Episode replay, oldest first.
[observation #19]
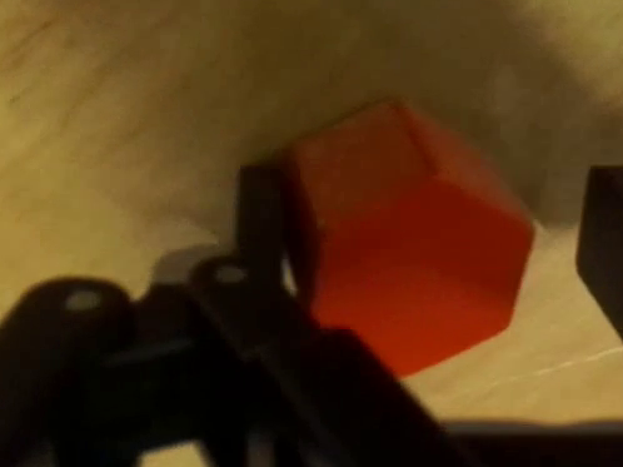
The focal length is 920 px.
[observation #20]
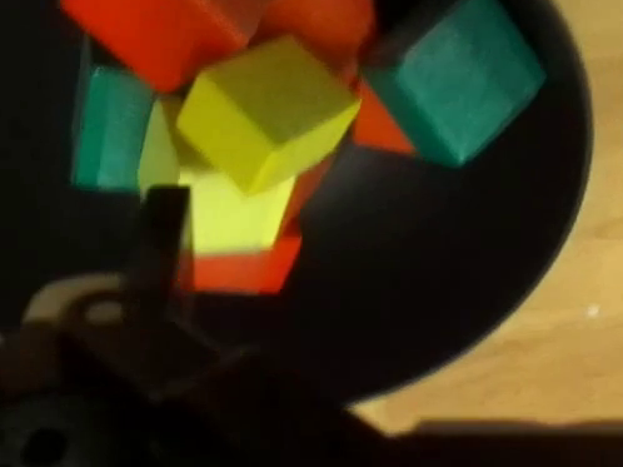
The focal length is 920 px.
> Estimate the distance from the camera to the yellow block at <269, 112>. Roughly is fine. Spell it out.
twenty-two centimetres
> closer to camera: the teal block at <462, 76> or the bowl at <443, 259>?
the teal block
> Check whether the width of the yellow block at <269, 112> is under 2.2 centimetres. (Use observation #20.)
nope
